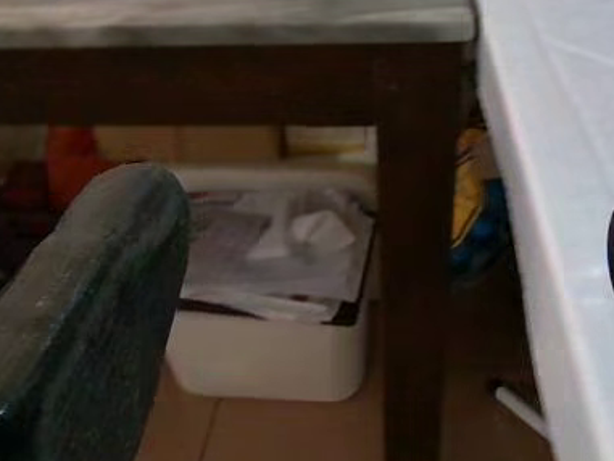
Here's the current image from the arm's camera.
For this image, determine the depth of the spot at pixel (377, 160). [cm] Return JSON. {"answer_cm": 48.4}
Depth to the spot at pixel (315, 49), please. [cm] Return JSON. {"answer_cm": 41.9}
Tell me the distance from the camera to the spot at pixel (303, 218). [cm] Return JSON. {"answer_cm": 93.4}
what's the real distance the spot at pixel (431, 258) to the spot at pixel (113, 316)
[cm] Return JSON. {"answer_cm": 48.9}
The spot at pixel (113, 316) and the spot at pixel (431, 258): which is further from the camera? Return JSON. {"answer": "spot at pixel (431, 258)"}
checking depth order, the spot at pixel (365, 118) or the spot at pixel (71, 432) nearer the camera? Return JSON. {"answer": "spot at pixel (71, 432)"}
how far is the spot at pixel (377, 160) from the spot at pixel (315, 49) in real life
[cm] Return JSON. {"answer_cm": 10.4}
